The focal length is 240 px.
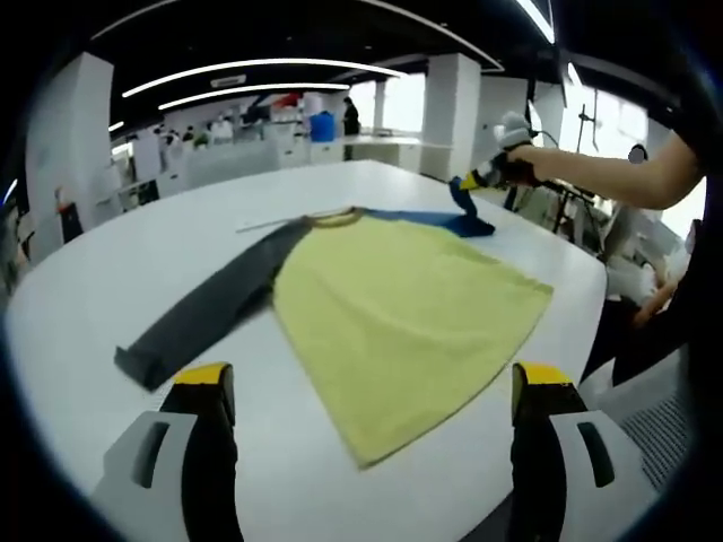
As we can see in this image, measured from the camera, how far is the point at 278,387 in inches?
7.48

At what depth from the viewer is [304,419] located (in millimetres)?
167

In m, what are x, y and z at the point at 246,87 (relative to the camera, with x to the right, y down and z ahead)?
(-3.175, -4.559, 4.238)

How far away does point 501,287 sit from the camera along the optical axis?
33.2cm

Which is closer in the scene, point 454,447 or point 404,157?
point 454,447

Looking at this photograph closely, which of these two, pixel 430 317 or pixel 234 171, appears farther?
pixel 234 171

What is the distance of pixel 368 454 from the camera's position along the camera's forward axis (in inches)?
5.71

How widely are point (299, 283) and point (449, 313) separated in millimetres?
199

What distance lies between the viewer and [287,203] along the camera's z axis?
0.589 metres

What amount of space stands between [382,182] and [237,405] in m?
0.783

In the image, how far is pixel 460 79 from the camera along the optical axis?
3073 millimetres

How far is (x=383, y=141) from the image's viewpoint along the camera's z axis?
2.820 metres

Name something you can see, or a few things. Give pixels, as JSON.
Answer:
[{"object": "round white worktop", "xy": [103, 293]}]

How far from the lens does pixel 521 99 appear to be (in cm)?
314.0

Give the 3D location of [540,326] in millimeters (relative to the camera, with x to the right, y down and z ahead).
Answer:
(231, 83, 262)

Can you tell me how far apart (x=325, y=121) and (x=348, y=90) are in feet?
15.481

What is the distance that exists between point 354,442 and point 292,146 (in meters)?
2.470

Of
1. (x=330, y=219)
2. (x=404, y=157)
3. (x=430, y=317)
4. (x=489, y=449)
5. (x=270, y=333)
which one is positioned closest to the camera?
(x=489, y=449)
